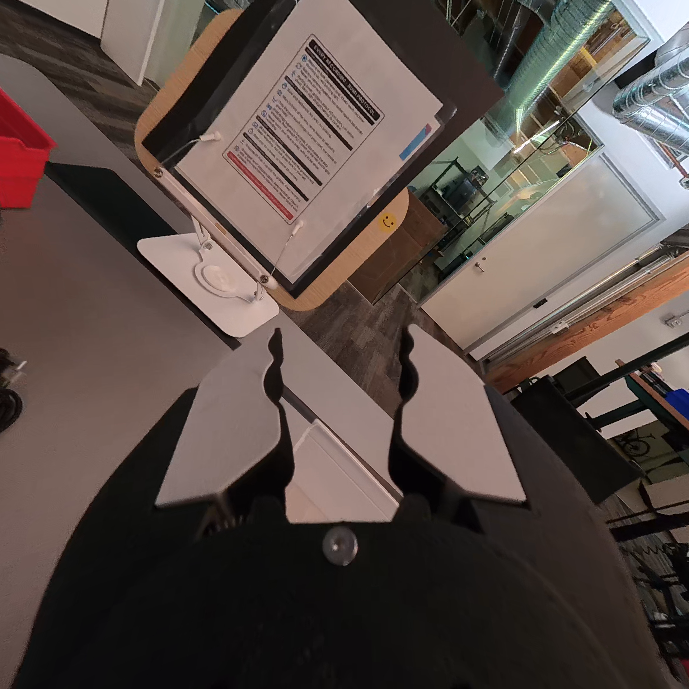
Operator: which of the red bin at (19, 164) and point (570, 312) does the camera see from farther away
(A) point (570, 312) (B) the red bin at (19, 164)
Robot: A
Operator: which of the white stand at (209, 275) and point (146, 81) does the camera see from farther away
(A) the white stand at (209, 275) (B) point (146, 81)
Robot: B
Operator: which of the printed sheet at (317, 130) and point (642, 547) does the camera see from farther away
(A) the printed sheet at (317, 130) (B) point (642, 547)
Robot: B
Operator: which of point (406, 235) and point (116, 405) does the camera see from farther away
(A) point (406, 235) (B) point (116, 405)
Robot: A
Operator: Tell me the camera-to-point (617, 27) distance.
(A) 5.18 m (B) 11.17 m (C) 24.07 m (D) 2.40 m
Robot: D
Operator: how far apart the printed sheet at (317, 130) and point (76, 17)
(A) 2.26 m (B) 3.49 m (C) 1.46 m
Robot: B
